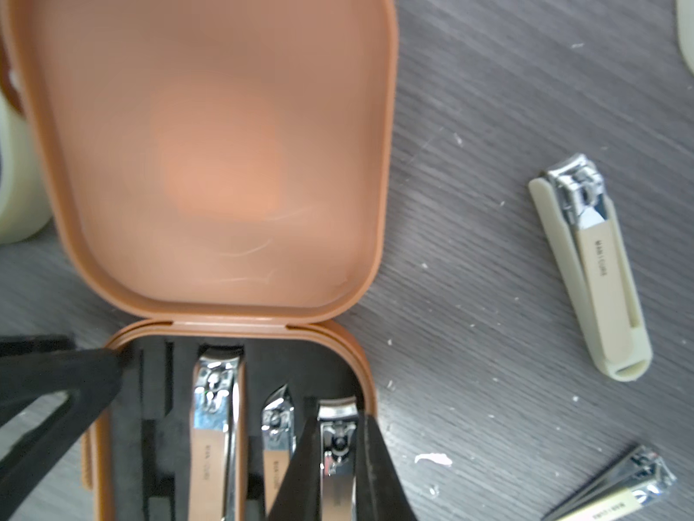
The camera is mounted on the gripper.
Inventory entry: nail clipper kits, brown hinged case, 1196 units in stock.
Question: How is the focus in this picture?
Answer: Slightly soft and grainy

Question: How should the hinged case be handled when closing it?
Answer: Make sure the tools sit fully in their slots before gently folding the lid down.

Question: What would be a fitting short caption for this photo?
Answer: Packing a nail clipper set

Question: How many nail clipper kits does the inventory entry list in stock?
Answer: The entry lists 1196 units in stock.

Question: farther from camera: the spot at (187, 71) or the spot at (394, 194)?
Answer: The spot at (394, 194).

